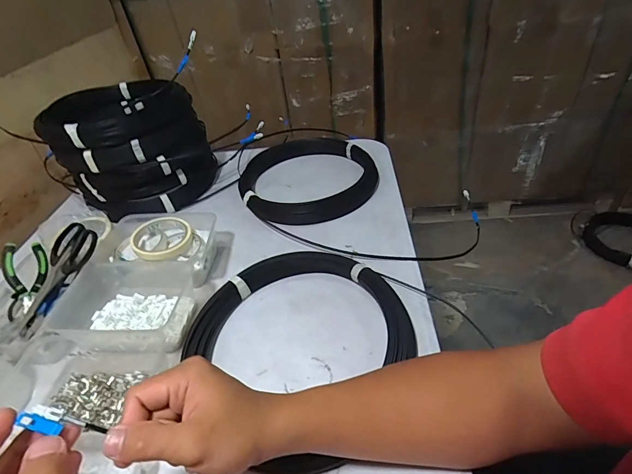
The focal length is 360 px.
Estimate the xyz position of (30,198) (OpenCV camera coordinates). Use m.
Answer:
(-0.689, -0.093, 0.871)

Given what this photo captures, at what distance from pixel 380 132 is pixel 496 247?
0.69 m

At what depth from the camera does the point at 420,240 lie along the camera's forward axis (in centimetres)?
166.1

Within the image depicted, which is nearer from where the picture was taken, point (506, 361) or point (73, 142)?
point (506, 361)

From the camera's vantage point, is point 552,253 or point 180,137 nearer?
point 180,137

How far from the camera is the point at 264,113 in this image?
1.32 m

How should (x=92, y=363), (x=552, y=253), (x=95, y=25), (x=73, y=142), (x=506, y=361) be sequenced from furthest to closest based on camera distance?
(x=552, y=253) > (x=95, y=25) > (x=73, y=142) > (x=92, y=363) > (x=506, y=361)

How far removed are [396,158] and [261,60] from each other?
64.9 centimetres

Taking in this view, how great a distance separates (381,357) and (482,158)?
1.24 m

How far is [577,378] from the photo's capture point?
280 millimetres

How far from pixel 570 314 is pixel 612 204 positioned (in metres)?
0.67

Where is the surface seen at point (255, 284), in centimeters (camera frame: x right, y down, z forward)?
(-9.4, 7.3, 56.0)

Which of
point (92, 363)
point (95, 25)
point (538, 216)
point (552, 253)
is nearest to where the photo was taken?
point (92, 363)

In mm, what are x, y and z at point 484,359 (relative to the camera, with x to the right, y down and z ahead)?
(163, 118, 350)

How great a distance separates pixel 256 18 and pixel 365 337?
117.3 centimetres

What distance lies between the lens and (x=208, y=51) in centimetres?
129.0

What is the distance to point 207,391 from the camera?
268 millimetres

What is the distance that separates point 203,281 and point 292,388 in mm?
244

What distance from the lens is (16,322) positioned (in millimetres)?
512

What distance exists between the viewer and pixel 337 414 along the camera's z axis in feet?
1.00

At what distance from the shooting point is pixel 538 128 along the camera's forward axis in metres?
1.37

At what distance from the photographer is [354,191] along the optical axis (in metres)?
0.67

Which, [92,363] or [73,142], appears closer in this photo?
[92,363]
